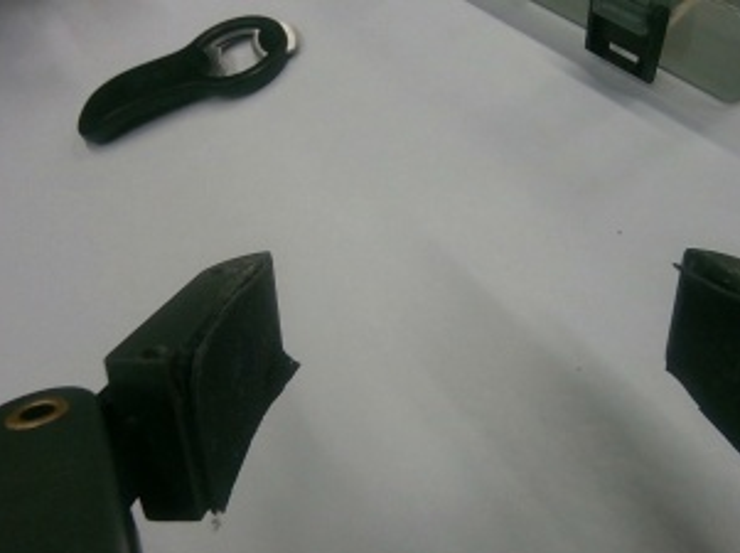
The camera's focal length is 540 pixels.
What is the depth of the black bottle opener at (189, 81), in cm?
22.5
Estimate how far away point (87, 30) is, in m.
0.28
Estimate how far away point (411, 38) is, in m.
0.21
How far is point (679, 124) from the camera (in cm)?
16.6
